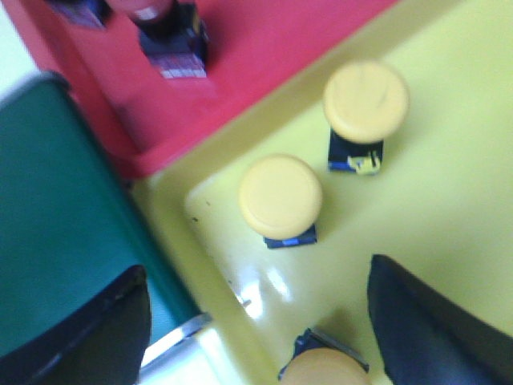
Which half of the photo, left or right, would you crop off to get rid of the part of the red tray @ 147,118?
Left.
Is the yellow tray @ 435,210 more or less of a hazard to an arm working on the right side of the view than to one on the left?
More.
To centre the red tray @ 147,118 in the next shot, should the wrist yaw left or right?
Left.
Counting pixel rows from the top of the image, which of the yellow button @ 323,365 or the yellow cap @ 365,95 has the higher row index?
The yellow button.
